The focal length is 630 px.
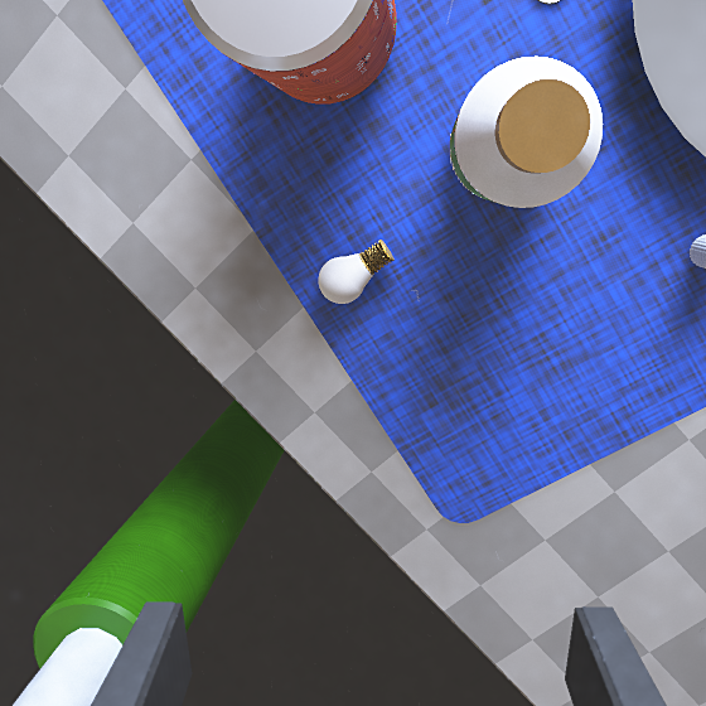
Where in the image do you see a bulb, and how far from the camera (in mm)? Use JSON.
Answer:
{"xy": [352, 272], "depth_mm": 330}

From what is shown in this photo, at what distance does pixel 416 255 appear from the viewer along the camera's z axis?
34.6cm

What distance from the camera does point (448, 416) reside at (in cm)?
36.8

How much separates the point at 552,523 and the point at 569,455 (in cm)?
4.5

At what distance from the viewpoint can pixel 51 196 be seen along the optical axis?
0.362 m

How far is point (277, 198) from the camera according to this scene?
0.347 m

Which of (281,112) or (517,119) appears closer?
(517,119)

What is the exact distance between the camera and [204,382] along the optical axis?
3.805 feet

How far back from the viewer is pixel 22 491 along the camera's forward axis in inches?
49.84

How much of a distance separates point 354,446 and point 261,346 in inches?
3.23

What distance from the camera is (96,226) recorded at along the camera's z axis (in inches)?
14.32

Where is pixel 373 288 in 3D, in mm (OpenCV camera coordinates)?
(12, -36, 354)

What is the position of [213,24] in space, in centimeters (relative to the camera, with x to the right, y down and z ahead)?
(-4.9, -11.6, 22.4)

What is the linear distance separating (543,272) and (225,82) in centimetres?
19.7

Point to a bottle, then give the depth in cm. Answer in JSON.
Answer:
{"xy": [526, 133], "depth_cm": 21.5}

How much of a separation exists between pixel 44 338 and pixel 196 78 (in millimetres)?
977

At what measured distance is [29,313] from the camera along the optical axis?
1164 mm

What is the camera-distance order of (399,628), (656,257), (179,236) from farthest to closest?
(399,628), (179,236), (656,257)

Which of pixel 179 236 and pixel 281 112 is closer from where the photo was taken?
pixel 281 112
